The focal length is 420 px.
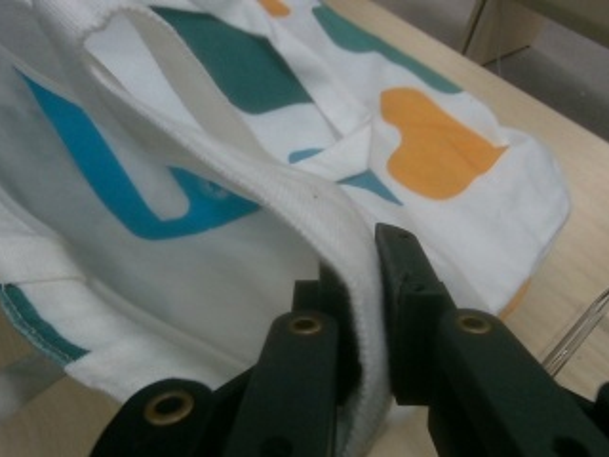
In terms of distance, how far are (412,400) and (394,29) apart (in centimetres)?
52.9

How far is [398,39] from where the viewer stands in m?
0.501

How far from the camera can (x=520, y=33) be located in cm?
175.5

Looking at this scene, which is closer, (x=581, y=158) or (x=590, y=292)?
(x=590, y=292)

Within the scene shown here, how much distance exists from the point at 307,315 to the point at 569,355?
0.865ft

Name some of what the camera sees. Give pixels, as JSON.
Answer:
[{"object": "hem", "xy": [341, 227]}]

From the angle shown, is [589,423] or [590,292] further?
[590,292]

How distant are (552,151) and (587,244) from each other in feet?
0.376

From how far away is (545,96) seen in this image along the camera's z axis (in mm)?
1651

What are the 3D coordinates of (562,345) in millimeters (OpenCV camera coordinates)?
(171, 78, 265)

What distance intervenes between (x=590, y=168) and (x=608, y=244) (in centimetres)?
9.5

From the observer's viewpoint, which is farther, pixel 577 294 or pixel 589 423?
pixel 577 294

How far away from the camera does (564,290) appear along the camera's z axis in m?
0.292

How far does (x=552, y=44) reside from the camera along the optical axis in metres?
1.936

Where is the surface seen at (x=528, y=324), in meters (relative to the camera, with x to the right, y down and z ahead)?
(0.152, 0.065, 0.273)

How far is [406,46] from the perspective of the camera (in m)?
0.489

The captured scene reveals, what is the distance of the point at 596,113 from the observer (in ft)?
5.294

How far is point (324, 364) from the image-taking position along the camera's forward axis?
0.199ft
